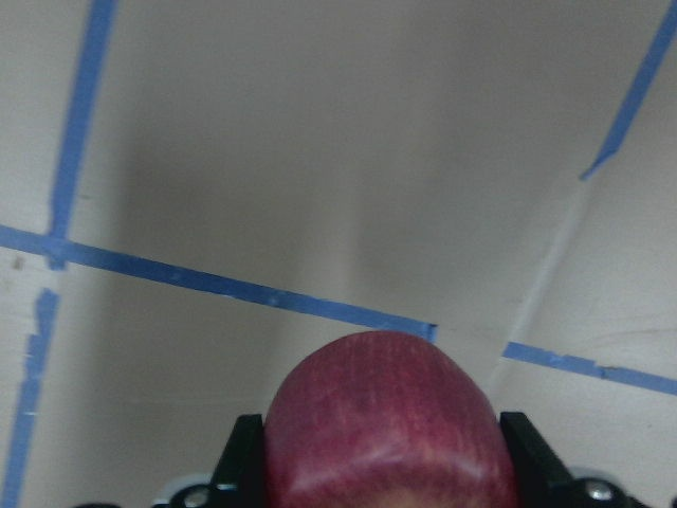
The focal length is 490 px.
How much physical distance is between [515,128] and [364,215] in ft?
0.275

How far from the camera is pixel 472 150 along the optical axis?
0.777 ft

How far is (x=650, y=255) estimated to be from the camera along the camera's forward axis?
269 mm

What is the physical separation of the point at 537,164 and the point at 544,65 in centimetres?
4.6

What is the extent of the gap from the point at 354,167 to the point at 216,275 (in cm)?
8.5

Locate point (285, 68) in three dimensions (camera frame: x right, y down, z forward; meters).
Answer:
(-0.025, -0.082, 0.214)

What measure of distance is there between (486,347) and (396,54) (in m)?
0.161

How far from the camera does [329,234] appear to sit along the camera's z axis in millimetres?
241

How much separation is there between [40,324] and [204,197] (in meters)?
0.101

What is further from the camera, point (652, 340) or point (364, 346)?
point (652, 340)

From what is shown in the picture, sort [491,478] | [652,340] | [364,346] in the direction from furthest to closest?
[652,340]
[364,346]
[491,478]

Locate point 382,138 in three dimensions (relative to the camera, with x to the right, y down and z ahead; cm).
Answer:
(1.9, -5.5, 22.9)

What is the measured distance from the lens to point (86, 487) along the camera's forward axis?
0.880ft

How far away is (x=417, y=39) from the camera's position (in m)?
0.217

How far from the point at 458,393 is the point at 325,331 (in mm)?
134

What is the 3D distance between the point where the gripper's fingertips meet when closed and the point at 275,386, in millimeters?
115

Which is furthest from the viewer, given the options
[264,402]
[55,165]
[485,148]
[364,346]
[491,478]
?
[264,402]

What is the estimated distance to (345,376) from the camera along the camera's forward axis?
0.130 meters

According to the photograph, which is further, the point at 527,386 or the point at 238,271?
the point at 527,386

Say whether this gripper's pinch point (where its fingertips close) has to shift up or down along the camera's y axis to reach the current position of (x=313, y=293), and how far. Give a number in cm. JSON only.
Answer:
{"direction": "up", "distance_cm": 3.8}

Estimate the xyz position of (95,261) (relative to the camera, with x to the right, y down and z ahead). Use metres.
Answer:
(-0.115, 0.003, 0.229)

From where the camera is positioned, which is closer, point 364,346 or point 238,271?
point 364,346

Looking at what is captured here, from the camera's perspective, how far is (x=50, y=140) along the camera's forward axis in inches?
8.28

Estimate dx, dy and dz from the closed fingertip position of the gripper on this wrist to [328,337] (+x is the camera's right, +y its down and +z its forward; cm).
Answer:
(-1.9, -1.5, 9.8)

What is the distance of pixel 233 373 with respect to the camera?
258mm

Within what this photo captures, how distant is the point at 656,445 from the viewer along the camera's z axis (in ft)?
1.034

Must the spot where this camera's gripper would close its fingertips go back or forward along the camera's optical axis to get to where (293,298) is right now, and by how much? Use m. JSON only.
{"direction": "forward", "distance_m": 0.089}
